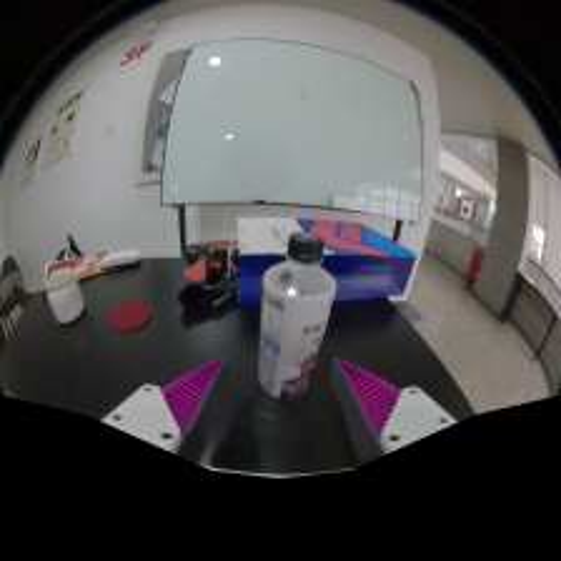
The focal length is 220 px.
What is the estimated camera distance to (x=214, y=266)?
18.09 inches

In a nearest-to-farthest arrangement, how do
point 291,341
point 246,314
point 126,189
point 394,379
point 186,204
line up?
1. point 291,341
2. point 394,379
3. point 246,314
4. point 186,204
5. point 126,189

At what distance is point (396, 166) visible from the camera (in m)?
0.828

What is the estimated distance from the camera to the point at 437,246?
387.1 centimetres

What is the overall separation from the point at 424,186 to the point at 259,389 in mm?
1737

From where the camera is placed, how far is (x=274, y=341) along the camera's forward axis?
0.199m

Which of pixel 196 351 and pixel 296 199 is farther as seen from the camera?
pixel 296 199

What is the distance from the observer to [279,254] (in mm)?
378

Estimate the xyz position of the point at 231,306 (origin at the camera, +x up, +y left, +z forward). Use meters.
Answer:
(-0.051, 0.092, 0.403)

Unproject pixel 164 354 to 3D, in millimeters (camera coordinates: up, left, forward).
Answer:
(-109, 171, 275)

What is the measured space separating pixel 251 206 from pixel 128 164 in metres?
0.879

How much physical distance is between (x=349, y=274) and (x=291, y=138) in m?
0.631

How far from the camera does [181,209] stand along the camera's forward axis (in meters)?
0.894

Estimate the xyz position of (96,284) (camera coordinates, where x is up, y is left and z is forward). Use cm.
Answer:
(-1.1, 46.8, 40.3)

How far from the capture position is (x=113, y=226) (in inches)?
44.47

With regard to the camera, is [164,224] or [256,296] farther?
[164,224]

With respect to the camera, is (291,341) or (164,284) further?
(164,284)

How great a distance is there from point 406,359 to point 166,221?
138.2 centimetres

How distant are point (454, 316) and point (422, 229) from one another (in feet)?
4.361

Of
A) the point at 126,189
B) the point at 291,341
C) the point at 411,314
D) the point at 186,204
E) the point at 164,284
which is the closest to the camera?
the point at 291,341

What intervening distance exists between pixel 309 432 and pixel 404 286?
0.423m

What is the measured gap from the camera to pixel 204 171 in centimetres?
73.5

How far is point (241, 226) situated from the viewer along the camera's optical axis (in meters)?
0.553
